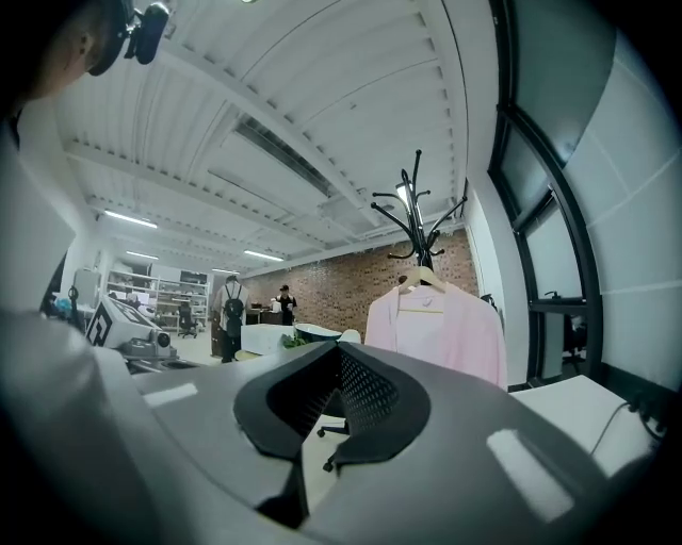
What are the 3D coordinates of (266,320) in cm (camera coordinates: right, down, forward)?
(-128.4, 94.4, 254.1)

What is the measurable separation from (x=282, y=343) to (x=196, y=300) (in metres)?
5.255

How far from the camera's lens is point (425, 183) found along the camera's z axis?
217.4 centimetres

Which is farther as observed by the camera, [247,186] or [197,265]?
[197,265]

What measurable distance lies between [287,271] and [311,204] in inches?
140.60

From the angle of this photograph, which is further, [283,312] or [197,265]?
[197,265]

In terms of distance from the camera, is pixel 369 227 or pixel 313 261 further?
pixel 313 261

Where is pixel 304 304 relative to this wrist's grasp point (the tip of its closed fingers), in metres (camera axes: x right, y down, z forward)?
(-1.090, 1.089, 4.481)

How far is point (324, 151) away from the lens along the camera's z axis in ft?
5.457

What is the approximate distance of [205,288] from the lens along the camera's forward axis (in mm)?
4535

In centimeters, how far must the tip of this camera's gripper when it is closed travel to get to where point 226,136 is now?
182.8

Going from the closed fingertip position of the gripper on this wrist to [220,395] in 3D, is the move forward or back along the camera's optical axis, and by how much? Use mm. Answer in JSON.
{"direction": "back", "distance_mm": 61}

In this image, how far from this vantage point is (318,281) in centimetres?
445.9

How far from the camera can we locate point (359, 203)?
2.456 m

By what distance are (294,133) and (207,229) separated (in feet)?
10.941

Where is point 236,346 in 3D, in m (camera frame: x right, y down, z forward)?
(-1.519, 1.159, 1.926)

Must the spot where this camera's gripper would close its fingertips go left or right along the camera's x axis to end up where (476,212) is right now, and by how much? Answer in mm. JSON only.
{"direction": "right", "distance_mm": 1910}

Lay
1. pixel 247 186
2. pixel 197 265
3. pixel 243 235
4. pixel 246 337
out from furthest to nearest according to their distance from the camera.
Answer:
1. pixel 197 265
2. pixel 243 235
3. pixel 247 186
4. pixel 246 337

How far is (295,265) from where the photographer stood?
16.690 ft

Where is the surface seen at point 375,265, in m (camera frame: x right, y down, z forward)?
(0.783, -0.018, 3.612)

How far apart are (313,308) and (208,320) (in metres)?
3.916

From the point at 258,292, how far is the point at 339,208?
5146mm

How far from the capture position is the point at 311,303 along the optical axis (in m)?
4.437

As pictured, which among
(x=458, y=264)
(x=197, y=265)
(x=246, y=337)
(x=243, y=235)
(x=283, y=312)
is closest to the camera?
(x=246, y=337)

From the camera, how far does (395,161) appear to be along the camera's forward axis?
1805mm

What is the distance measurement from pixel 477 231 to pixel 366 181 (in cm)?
186.3

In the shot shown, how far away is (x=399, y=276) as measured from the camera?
3.268 m
